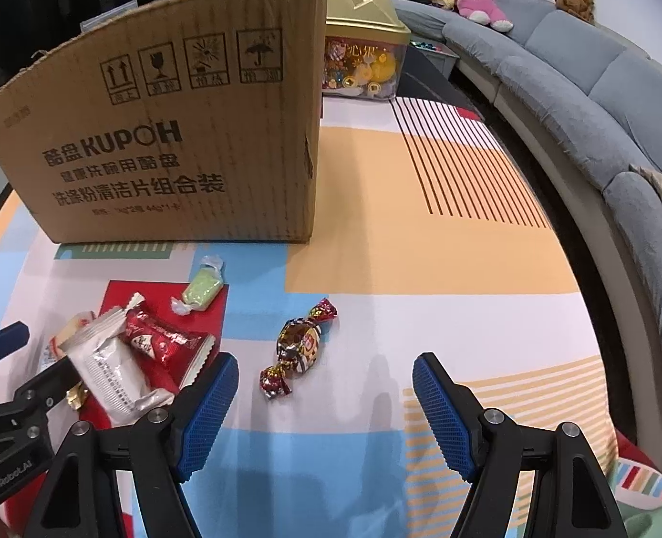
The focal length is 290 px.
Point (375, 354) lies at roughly 6.1 inches from the camera.
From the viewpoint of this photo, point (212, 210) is 6.2 inches away.
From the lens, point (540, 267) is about 7.8 inches away.
